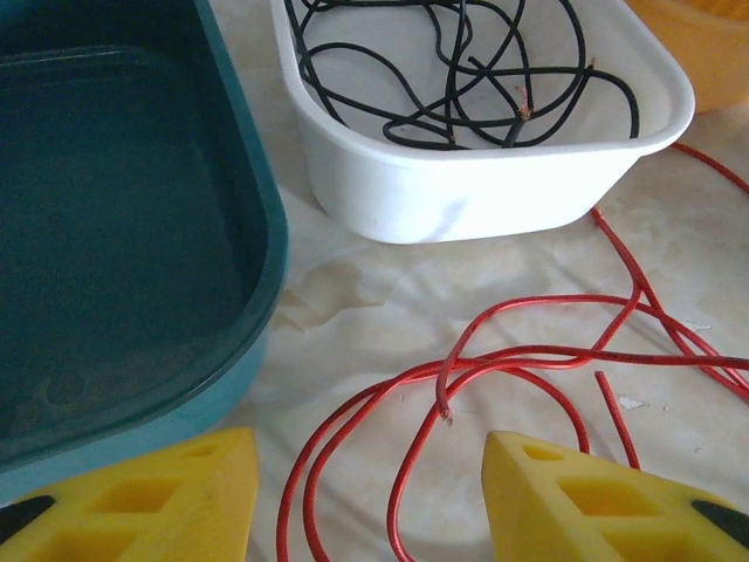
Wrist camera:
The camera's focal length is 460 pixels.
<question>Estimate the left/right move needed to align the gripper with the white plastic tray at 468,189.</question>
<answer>right by 0.03 m</answer>
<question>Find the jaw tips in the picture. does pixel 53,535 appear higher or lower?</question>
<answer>lower</answer>
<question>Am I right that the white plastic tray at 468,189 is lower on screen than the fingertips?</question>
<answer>no</answer>
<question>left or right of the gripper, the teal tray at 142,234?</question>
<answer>left</answer>
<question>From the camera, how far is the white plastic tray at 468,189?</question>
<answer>0.16 m</answer>
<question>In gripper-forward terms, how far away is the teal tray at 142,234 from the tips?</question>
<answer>0.11 m</answer>
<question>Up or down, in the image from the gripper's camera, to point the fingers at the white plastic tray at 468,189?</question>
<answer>up</answer>
